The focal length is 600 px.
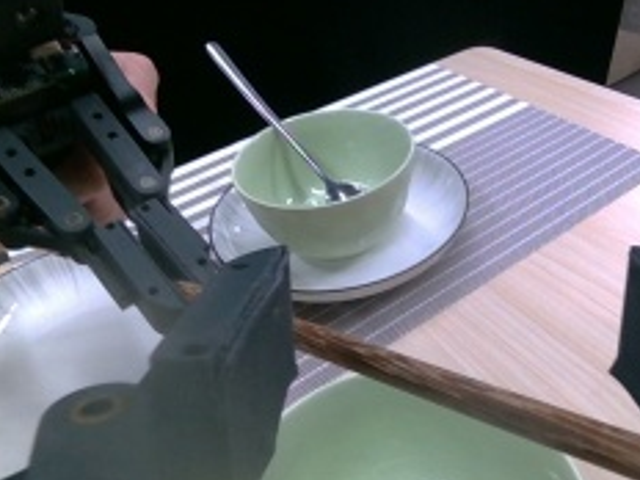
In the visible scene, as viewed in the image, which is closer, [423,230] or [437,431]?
[437,431]

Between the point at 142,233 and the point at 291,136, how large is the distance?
0.255 meters

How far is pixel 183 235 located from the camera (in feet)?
0.647

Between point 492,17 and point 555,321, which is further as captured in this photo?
point 492,17

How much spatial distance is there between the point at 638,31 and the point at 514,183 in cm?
149.3

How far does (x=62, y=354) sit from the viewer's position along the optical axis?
0.383 metres

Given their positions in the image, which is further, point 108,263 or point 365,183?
point 365,183

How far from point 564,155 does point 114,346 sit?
14.35 inches

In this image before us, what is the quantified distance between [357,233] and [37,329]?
209mm

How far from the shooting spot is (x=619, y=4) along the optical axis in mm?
1283

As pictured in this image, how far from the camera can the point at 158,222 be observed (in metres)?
0.198

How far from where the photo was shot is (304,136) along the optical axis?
17.75 inches

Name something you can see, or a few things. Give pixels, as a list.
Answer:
- stick (539,426)

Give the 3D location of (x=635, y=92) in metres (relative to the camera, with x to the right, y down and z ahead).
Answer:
(1.006, -0.473, 1.793)

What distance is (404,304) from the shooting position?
1.236 feet

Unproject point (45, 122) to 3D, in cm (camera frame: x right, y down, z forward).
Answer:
(-9.3, -4.0, 22.1)

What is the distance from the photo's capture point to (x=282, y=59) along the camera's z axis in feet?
5.007

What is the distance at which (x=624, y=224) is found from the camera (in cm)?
39.5
